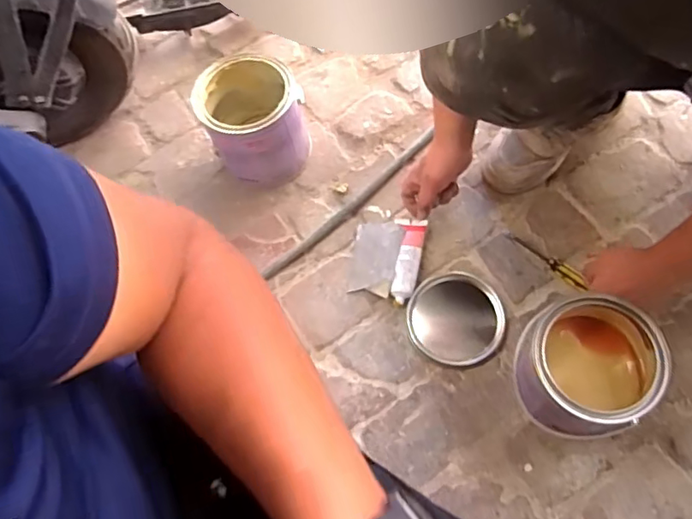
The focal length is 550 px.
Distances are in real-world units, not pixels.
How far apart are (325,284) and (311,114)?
1.143 ft

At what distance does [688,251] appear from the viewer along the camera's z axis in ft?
1.949

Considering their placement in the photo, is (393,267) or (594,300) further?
(393,267)

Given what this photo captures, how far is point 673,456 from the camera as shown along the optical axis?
2.398ft

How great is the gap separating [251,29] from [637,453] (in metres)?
1.021

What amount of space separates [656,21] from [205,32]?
35.54 inches

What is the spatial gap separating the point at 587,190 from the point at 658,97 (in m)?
0.229

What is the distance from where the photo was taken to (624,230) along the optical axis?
866mm

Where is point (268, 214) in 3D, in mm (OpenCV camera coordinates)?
(-131, -77, 954)

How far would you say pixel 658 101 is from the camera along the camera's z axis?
0.938m

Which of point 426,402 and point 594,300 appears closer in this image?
point 594,300

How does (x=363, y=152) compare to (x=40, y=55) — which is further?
(x=363, y=152)

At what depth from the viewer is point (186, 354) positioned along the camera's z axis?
333 millimetres

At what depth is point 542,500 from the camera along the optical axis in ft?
2.405

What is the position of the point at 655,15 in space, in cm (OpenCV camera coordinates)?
(26.8, -21.0, 46.0)

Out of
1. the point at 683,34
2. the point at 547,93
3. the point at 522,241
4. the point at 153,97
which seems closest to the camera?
the point at 683,34

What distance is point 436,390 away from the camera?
808 millimetres

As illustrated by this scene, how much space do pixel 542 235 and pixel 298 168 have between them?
429mm

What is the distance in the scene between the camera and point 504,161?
884mm

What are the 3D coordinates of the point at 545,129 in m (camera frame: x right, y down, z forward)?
(0.319, -0.206, 0.857)

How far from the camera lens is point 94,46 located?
91.5 cm

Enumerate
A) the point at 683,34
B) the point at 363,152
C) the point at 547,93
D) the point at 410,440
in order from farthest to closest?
the point at 363,152, the point at 410,440, the point at 547,93, the point at 683,34

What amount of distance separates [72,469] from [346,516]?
0.141 m
